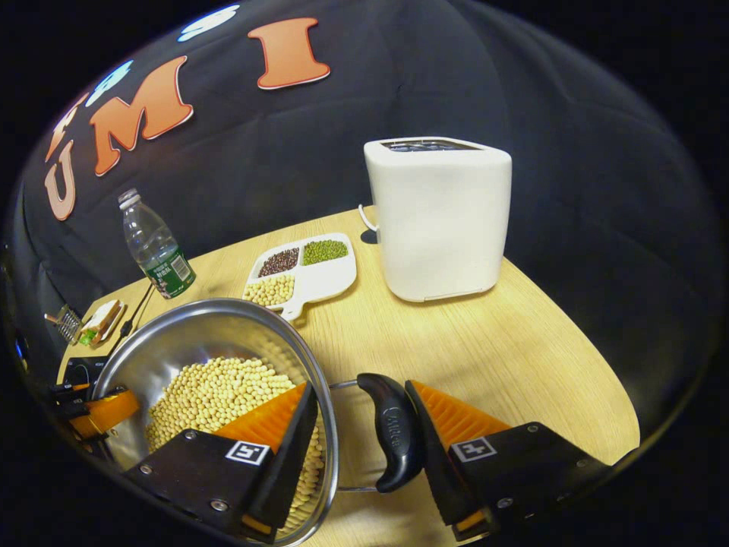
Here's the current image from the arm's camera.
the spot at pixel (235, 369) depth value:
19.1 cm.
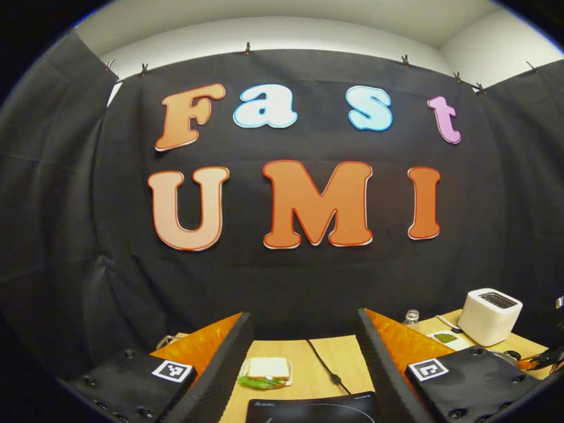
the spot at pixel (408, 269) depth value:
63.7 cm.
